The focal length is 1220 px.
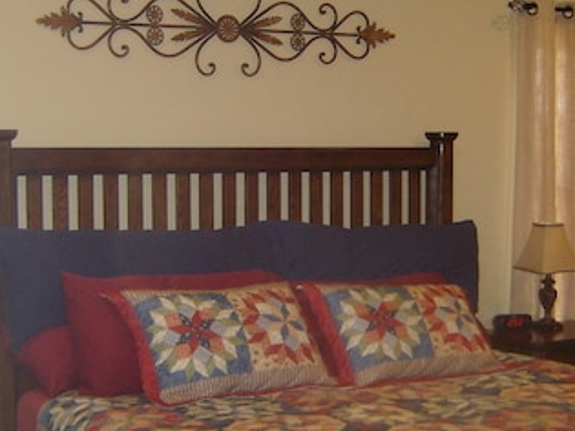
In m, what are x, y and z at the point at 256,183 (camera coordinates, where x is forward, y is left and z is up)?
(4.48, 0.11, 0.12)

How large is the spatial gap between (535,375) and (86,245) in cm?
153

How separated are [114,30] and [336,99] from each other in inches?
36.5

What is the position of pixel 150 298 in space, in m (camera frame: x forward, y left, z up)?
(3.77, 0.42, -0.25)

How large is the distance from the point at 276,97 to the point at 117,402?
1.47 metres

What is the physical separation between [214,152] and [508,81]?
4.78 feet

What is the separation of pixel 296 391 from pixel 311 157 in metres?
1.11

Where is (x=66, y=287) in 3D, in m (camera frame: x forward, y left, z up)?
(3.88, 0.69, -0.23)

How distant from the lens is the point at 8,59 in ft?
13.6

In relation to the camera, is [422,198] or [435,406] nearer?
[435,406]

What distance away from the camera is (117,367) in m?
3.70

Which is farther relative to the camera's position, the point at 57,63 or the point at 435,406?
the point at 57,63

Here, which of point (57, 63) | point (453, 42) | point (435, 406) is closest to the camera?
point (435, 406)

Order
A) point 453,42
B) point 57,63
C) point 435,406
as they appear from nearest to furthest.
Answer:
point 435,406 → point 57,63 → point 453,42

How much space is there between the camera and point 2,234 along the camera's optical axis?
155 inches

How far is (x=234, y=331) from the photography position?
377 cm

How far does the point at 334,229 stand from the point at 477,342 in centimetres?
68

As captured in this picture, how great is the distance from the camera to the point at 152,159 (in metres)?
4.25

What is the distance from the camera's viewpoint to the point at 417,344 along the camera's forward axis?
13.1 feet

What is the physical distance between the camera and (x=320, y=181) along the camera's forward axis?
4.61m

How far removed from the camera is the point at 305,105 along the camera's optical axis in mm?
4669

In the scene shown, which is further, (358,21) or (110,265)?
(358,21)

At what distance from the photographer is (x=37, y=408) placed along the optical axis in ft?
12.5
